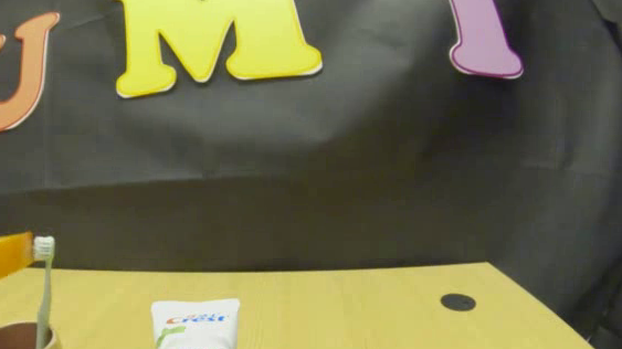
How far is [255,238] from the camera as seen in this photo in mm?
559

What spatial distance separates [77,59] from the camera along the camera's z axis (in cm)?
54.3

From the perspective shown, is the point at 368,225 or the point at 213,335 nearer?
the point at 213,335

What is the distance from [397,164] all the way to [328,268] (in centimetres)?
22.4

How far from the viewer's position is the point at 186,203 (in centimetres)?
54.2

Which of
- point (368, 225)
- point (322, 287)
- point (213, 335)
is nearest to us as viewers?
point (213, 335)

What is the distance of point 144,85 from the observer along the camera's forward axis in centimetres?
54.1

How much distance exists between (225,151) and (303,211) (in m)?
0.160

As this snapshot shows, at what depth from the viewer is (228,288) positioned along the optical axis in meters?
0.490

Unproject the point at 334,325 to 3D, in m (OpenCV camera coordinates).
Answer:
(0.037, 0.202, 0.393)

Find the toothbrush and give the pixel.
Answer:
(42, 298)

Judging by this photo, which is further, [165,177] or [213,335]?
[165,177]

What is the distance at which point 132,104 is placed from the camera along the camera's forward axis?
540 millimetres

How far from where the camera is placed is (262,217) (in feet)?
1.819

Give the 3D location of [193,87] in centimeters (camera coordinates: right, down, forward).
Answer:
(-18.0, -16.7, 54.4)

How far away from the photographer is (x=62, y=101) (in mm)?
537

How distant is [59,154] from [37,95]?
164 mm

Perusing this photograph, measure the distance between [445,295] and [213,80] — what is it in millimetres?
514
